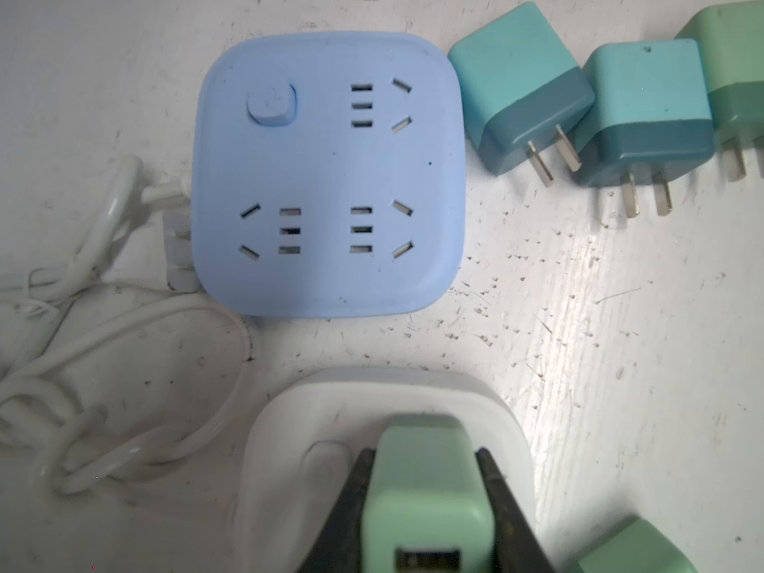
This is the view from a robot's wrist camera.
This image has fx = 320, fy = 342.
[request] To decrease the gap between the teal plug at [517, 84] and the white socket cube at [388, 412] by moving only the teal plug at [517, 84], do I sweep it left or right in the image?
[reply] Left.
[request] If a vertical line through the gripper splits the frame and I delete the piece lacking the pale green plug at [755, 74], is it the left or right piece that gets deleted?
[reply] Left.
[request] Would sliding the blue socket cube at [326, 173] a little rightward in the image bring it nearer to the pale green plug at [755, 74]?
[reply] Yes.
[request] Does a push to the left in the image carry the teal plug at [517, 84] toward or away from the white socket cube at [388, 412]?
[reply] Toward.
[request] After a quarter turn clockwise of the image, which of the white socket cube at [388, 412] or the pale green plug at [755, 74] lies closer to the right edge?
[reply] The pale green plug.
